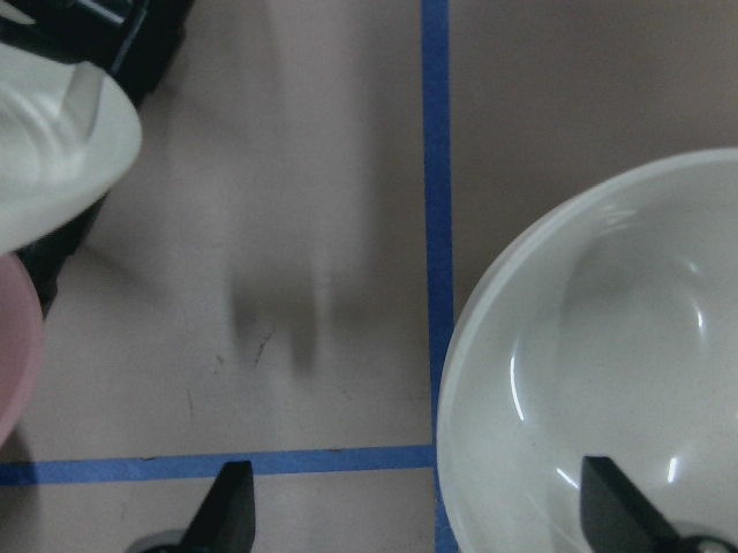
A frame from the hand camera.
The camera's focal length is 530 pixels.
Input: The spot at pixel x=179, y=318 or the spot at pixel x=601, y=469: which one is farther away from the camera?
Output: spot at pixel x=179, y=318
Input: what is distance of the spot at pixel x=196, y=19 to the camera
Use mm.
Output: 190
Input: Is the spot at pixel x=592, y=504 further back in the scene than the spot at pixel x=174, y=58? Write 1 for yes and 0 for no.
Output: 0
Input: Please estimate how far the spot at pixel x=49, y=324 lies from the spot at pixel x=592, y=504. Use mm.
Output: 196
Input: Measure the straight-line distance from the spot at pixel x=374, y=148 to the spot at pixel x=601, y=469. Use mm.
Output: 130
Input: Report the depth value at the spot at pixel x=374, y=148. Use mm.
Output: 199
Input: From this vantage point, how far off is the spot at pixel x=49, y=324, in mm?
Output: 204
